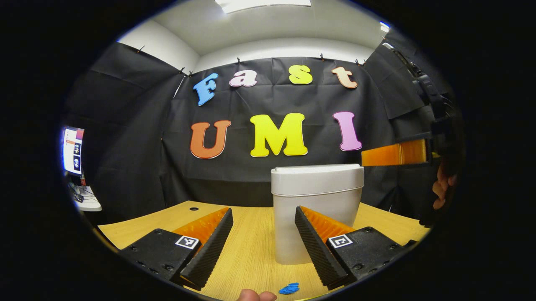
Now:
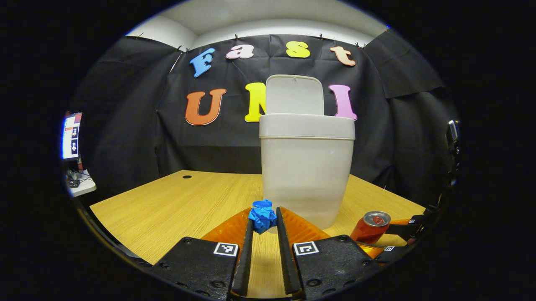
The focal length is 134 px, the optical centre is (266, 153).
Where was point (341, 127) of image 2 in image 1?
[349, 178]
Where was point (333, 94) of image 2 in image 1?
[337, 123]
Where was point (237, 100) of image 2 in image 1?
[242, 134]
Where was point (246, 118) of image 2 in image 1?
[252, 153]
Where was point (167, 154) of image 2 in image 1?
[172, 184]
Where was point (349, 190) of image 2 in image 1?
[357, 219]
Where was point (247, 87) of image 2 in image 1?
[252, 119]
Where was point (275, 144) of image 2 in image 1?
[288, 202]
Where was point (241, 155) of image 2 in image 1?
[247, 190]
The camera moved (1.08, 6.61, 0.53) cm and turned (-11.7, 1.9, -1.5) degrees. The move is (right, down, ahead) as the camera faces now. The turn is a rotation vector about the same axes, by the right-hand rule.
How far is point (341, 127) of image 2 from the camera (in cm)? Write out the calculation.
In image 1: (349, 178)
Lens distortion: too large to triangulate
Estimated depth ≈ 21.0 cm
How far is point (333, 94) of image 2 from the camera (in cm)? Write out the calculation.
In image 1: (337, 123)
Lens distortion: too large to triangulate
Estimated depth ≈ 70.5 cm
